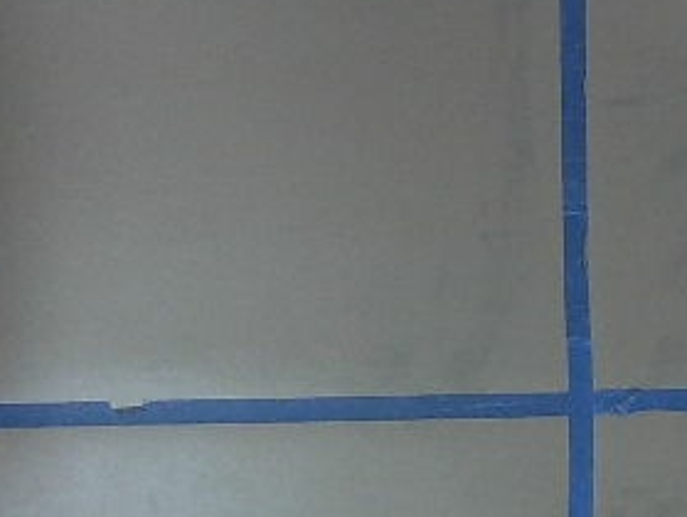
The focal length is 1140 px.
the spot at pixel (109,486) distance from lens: 48 cm.
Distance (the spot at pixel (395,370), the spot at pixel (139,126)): 14 cm.
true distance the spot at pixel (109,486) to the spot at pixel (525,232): 20 cm.
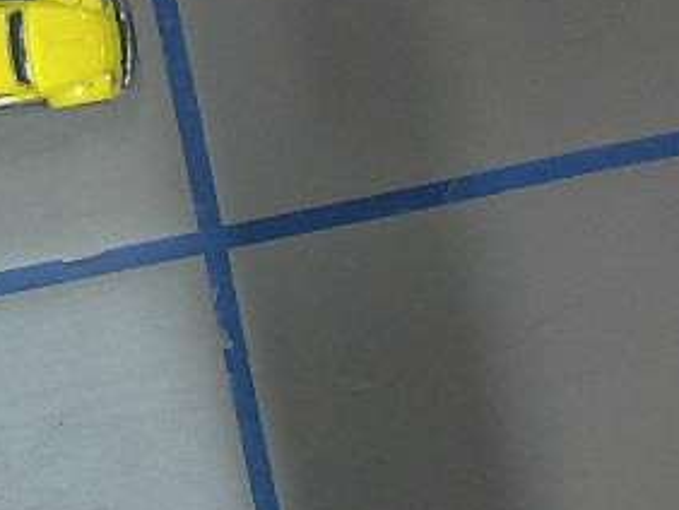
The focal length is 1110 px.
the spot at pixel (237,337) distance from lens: 47 cm.
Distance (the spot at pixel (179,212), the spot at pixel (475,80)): 13 cm.
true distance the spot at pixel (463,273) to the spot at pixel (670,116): 11 cm.
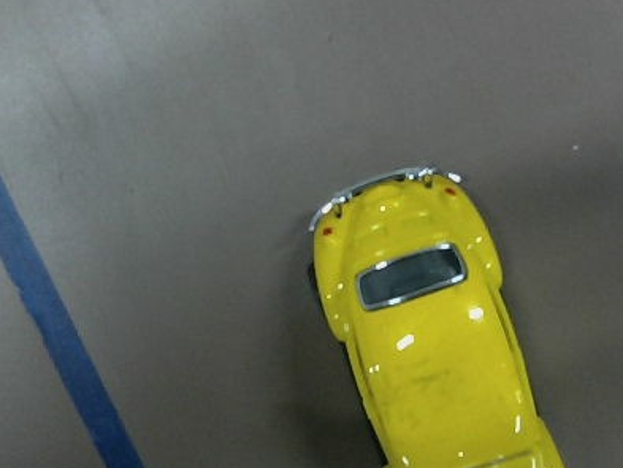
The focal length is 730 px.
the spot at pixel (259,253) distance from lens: 21 cm.
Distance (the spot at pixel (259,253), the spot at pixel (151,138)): 4 cm.
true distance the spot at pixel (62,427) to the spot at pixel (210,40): 12 cm.
